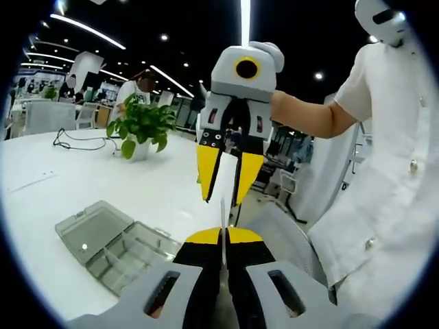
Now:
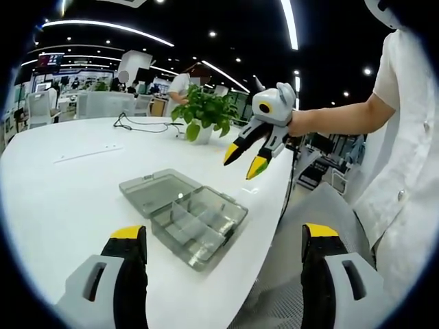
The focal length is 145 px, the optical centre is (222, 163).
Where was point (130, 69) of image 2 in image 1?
[80, 73]
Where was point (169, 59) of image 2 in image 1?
[119, 62]
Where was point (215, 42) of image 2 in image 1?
[166, 45]
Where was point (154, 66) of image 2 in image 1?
[104, 70]
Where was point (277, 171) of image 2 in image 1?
[220, 183]
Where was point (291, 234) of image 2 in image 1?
hidden
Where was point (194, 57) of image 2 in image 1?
[143, 62]
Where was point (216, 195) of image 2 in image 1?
[149, 231]
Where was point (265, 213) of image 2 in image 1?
hidden
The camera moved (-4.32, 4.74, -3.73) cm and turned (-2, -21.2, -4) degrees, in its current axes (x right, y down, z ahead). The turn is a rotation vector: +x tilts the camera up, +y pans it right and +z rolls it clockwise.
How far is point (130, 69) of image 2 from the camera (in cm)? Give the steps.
Same point in image 1: (80, 73)
Lens distortion: too large to triangulate
Estimated depth ≈ 354.3 cm
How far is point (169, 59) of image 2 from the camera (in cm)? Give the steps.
Same point in image 1: (119, 62)
Lens distortion: too large to triangulate
Estimated depth ≈ 424.9 cm
